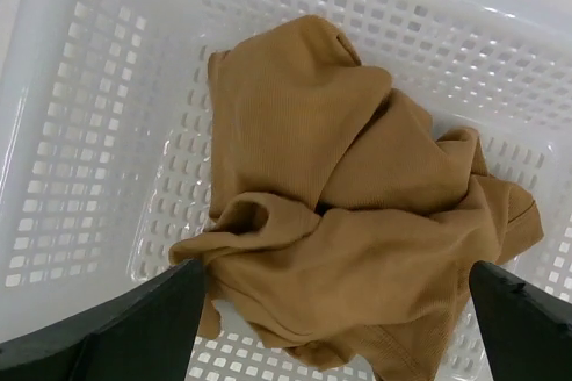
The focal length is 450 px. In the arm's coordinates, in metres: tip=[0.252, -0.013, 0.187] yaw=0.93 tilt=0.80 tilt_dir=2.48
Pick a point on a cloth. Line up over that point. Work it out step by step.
Cloth: at (354, 221)
Spot straight below the gripper: (339, 237)
Error right in the picture ≈ 0.008 m
Error up in the picture ≈ 0.009 m
Picture right, in the arm's axes = (cos(yaw), sin(yaw)) = (cos(0.93), sin(0.93)) = (0.598, 0.802)
Picture up, in the arm's axes = (-sin(yaw), cos(yaw)) = (-0.802, 0.598)
Move = error right × picture right + error up × picture up = 0.008 × (0.598, 0.802) + 0.009 × (-0.802, 0.598) = (-0.002, 0.012) m
Goal = tip + move = (0.252, -0.013) + (-0.002, 0.012) = (0.250, -0.001) m
Length of the move = √((-0.002)² + 0.012²) = 0.012 m
Lined up before the move (within 0.02 m)? 0.012 < 0.02, so yes
